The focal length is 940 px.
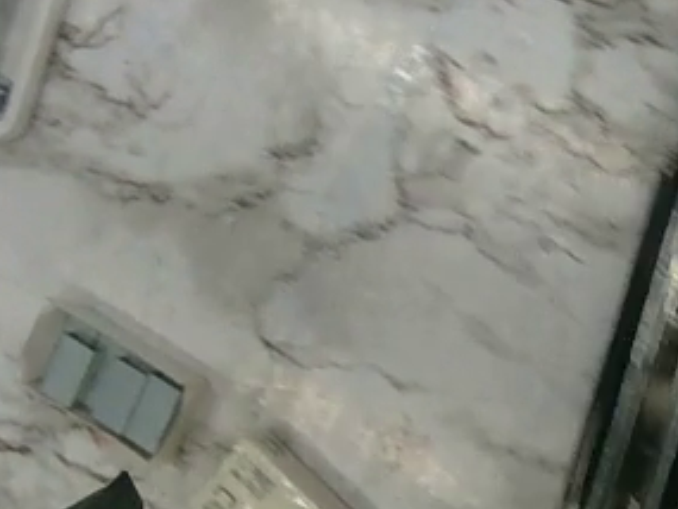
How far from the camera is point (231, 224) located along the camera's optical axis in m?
0.300

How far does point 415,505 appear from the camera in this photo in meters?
0.274

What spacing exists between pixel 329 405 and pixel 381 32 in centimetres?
11.2

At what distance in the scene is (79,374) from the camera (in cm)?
30.4

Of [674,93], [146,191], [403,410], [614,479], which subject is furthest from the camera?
[146,191]

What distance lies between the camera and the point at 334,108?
289mm

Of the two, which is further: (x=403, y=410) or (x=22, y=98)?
(x=22, y=98)

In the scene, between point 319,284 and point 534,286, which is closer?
point 534,286

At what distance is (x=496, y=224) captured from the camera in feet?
0.883

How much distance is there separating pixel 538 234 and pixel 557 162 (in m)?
0.020

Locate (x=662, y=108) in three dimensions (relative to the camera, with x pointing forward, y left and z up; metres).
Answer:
(0.253, -0.088, 0.040)

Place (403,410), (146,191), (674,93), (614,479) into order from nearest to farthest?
(614,479) < (674,93) < (403,410) < (146,191)

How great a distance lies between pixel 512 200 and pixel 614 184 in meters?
0.029

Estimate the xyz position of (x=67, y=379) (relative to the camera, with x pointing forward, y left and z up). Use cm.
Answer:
(30.7, 8.6, -4.1)

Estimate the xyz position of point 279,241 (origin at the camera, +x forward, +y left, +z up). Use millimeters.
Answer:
(294, 18, 3)

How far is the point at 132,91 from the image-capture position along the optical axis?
0.315 m

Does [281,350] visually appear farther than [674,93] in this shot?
Yes

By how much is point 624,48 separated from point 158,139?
0.146 m

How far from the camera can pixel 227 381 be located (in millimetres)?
298

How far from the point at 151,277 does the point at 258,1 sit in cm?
9.2

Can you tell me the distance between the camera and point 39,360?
12.55 inches

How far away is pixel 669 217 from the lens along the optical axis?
226 millimetres
